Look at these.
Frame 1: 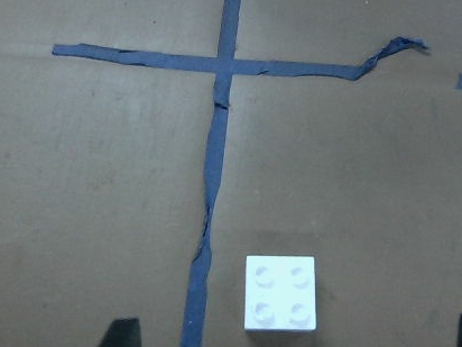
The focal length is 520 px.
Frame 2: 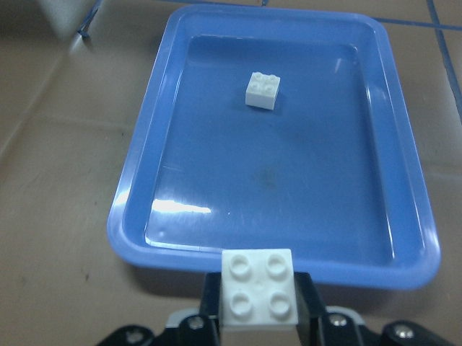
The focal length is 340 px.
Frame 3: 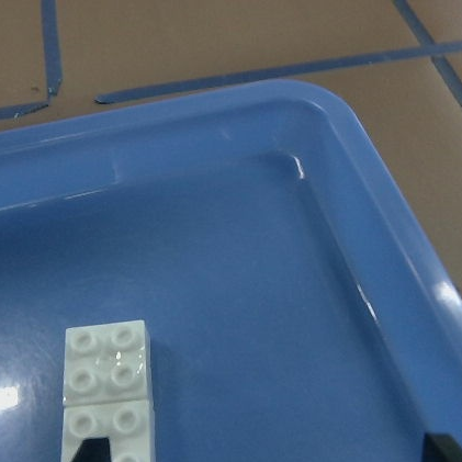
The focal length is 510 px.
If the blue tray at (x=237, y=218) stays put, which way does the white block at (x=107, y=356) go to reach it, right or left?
right
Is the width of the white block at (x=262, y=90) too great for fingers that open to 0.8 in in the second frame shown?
Yes.
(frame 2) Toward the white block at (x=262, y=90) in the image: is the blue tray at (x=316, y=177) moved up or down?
up
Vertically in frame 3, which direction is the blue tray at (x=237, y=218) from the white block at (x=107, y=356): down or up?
up
